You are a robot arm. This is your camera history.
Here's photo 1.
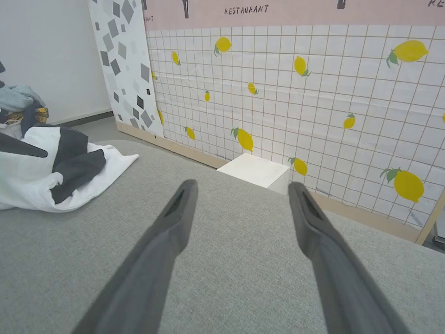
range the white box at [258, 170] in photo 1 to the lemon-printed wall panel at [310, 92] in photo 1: 325 mm
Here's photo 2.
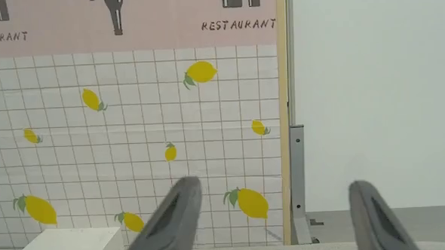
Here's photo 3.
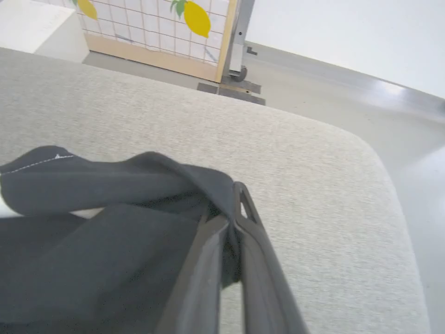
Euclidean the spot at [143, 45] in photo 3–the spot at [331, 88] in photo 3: 742 mm
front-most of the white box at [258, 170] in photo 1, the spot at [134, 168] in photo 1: the spot at [134, 168] in photo 1
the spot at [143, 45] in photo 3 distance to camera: 732 mm
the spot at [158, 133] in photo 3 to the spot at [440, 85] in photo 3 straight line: 1148 mm
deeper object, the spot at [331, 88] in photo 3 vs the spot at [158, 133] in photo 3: the spot at [331, 88] in photo 3
